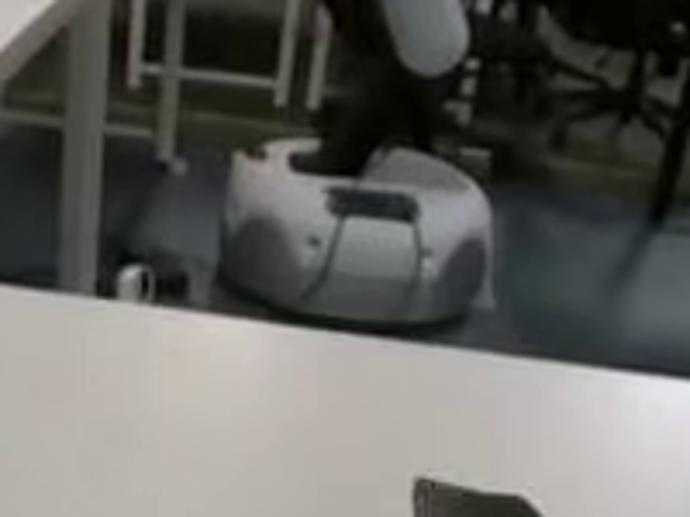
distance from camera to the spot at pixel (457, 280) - 2.33 metres
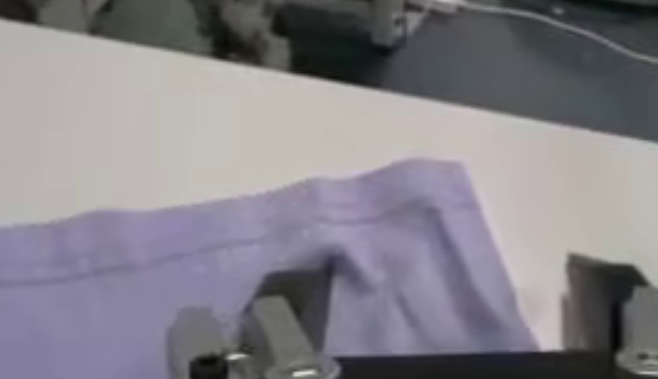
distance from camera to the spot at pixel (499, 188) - 0.21 metres
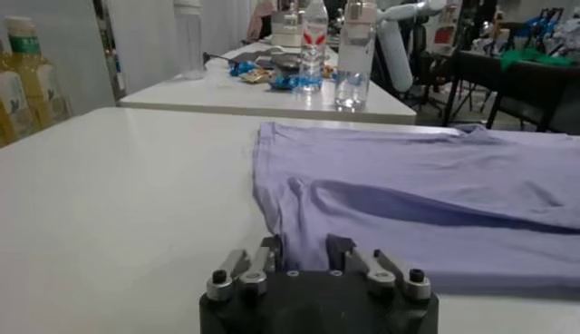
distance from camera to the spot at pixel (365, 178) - 0.33 metres
